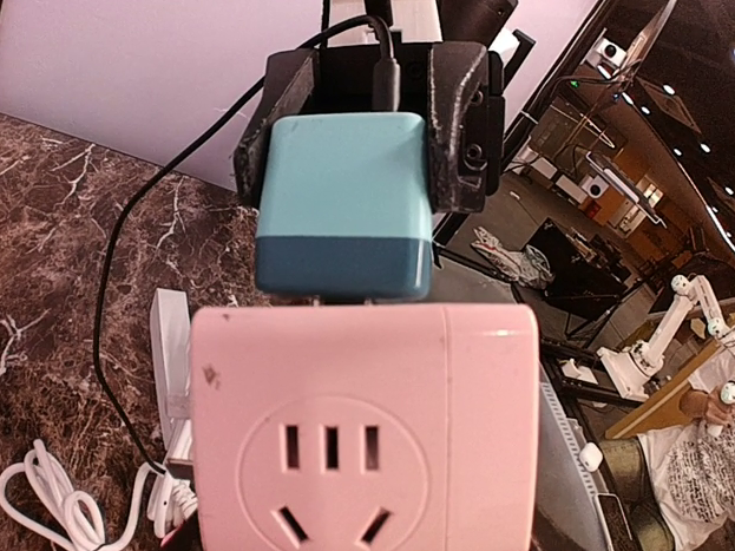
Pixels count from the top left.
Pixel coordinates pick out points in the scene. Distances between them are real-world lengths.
> How long would a straight line from pixel <335, 191> to pixel <664, 277> be?
roughly 4512 millimeters
> ok so pixel <459, 424> and pixel <671, 44>, which one is further away from the camera in this shot
pixel <671, 44>
> i need the depth for pixel <335, 191>
roughly 87 millimeters
